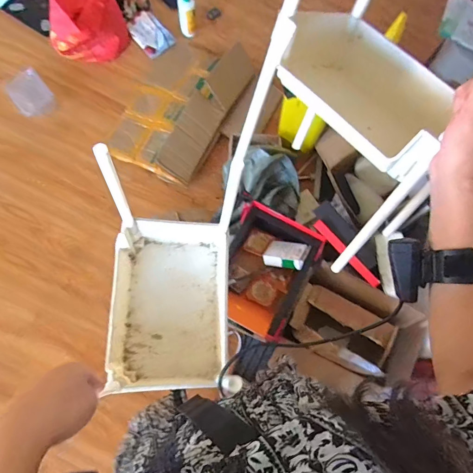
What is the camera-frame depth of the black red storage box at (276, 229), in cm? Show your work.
Opposite edges: (291, 218), (237, 324)
True size parallel to the image plane ~ 38.5 cm
Size in pixels = sqrt((291 - 237)**2 + (324 - 218)**2) = 119 px
Focal length ~ 360 px
Distance from the camera = focal length * true size / size in pixels = 360 * 38.5 / 119 = 116.5 cm
